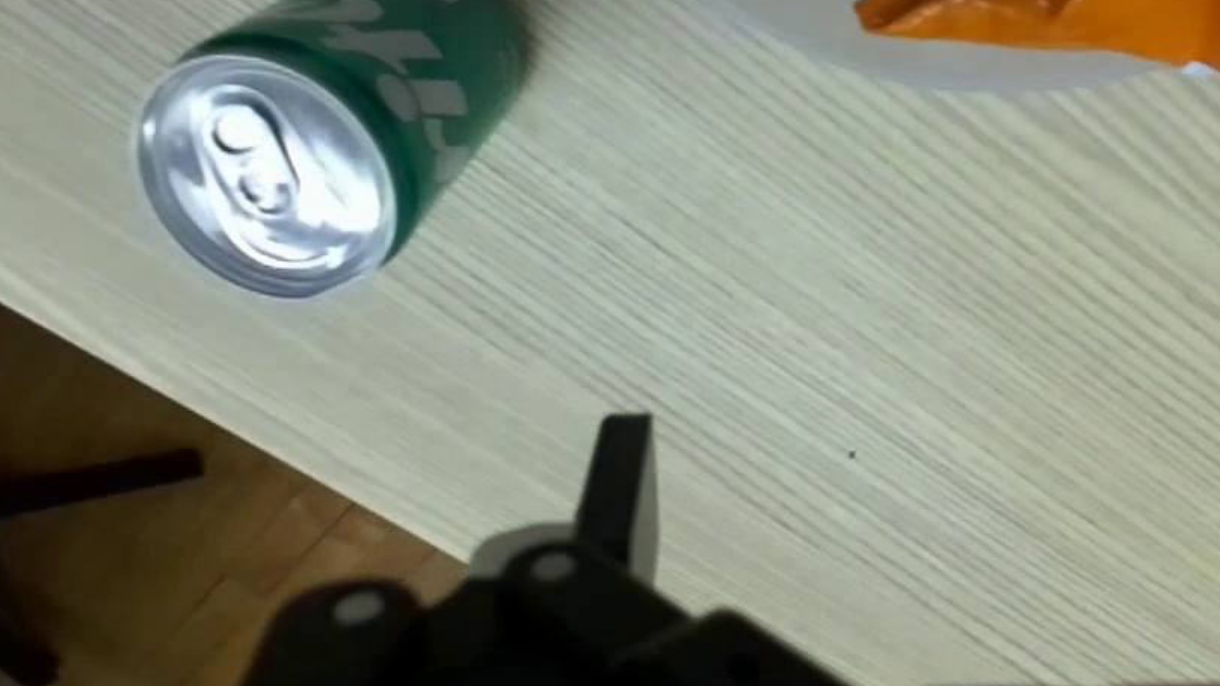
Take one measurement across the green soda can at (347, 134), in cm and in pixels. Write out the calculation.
True span ≈ 5.6 cm
Opposite edges: (275, 4), (407, 241)
Span in pixels = √((407 - 275)² + (241 - 4)²) = 271 px
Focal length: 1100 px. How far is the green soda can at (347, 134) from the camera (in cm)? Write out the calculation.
Distance = focal length · true span / span in pixels = 1100 · 5.6 / 271 = 22.7 cm
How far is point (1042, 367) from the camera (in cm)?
35.5
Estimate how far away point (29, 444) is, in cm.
136.2
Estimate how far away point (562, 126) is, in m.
0.33
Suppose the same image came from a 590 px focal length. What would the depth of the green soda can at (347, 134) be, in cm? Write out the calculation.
Distance = focal length · true span / span in pixels = 590 · 5.6 / 271 = 12.2 cm
